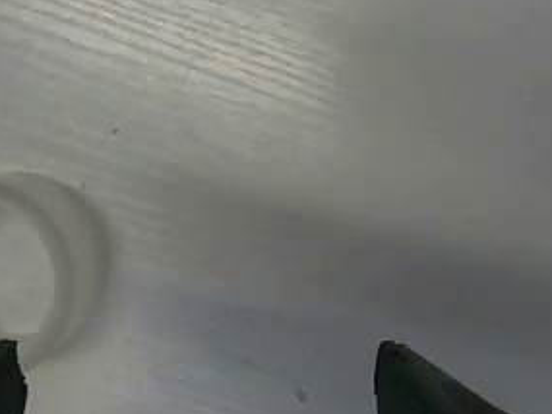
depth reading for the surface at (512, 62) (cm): 18
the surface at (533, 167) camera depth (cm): 18
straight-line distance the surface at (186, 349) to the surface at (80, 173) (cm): 5
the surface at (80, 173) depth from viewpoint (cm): 19
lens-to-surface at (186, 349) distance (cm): 20
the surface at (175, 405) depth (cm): 20
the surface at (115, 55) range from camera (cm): 19
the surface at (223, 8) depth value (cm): 18
